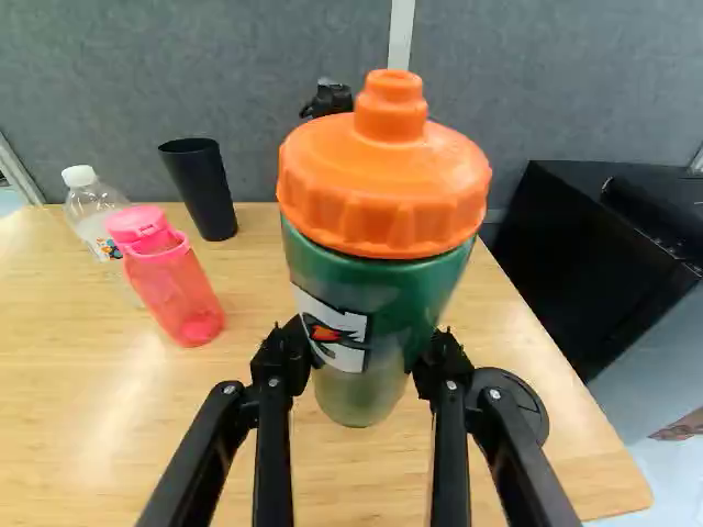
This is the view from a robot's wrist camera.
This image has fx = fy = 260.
Input: How much is the width of the black cup? Measure in cm. Leave out the unit.
Output: 7.7
Input: What's the physical length of the pink bottle? Measure in cm. Leave out the unit.
Output: 17.1
Input: depth from camera for the black cup
Measure in cm. Leave out the unit.
Output: 41.2
Input: What's the range from the camera to the pink bottle? Measure in cm. Leave out the unit.
Output: 24.3
